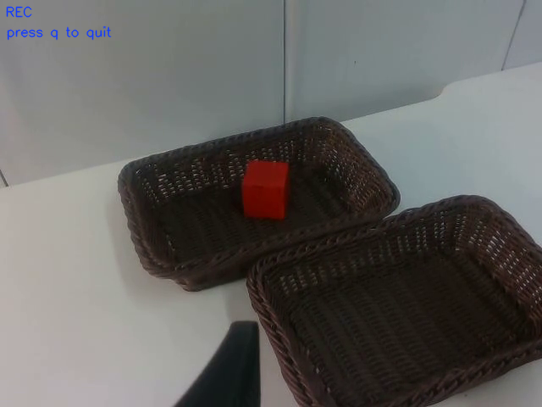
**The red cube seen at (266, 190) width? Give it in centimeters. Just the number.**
5.2

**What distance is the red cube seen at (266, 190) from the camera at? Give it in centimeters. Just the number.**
57.9

